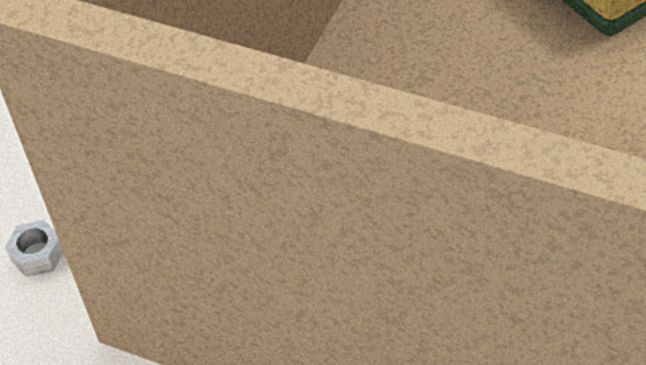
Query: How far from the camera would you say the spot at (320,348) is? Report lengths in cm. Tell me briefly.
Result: Close to 32.9 centimetres.
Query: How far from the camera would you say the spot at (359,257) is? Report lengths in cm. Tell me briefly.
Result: Close to 29.2 centimetres.
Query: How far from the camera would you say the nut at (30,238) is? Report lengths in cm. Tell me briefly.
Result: Close to 39.7 centimetres.
